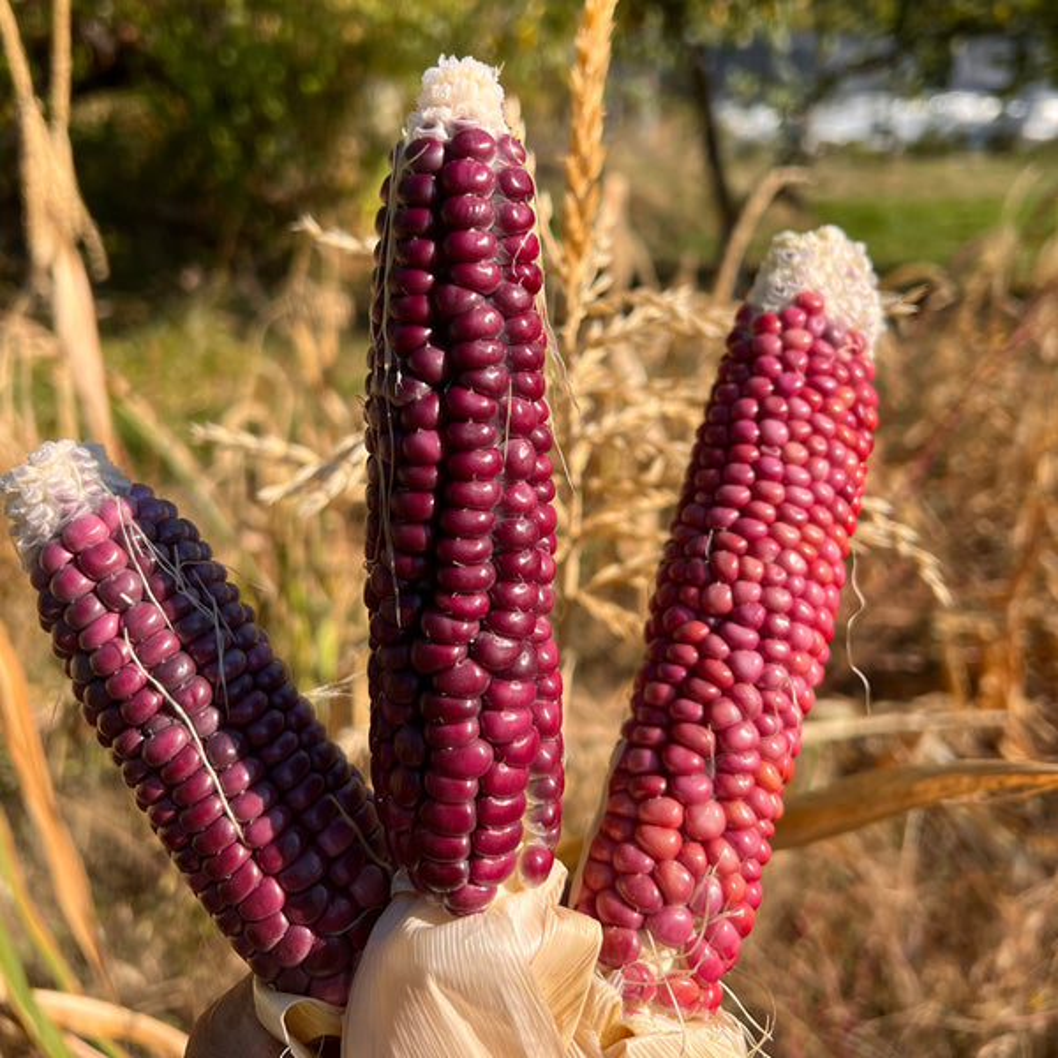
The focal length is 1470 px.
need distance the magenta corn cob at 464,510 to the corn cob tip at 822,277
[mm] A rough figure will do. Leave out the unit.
114
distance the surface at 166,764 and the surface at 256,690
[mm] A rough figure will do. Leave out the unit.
24
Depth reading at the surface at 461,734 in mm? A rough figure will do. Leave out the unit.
287
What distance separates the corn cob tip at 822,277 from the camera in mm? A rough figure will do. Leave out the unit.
341
